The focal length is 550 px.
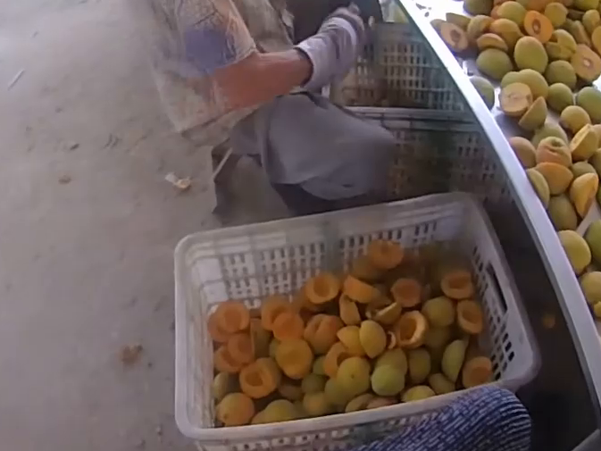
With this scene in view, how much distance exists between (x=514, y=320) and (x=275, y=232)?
0.418 m

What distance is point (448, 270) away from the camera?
0.994m

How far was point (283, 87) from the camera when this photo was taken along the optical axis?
881 mm

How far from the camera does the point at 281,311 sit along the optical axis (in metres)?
0.950

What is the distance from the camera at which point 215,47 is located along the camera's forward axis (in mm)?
794

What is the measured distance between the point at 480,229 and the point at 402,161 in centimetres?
31.5

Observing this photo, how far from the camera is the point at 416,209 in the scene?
0.890 metres

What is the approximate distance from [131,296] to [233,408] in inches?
14.59

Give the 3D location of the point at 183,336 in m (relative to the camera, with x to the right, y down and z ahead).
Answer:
(-0.166, 0.162, 0.782)

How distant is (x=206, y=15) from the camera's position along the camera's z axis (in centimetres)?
76.6

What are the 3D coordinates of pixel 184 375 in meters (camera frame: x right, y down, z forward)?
(-0.153, 0.209, 0.732)

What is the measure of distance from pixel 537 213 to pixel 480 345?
0.364m

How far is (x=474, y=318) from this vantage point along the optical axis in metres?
0.886

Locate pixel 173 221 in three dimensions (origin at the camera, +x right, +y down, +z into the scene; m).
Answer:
(-0.304, -0.010, 1.289)

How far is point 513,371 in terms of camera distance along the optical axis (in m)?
0.771

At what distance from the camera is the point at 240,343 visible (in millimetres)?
983
